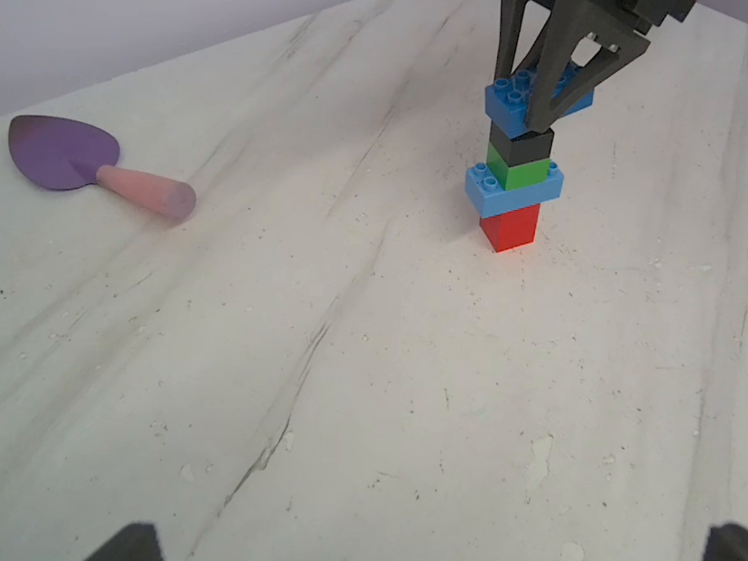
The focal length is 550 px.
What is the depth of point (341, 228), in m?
0.435
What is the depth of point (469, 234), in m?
0.436
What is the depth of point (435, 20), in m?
0.684
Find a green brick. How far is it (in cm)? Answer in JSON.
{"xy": [531, 173], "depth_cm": 37.5}
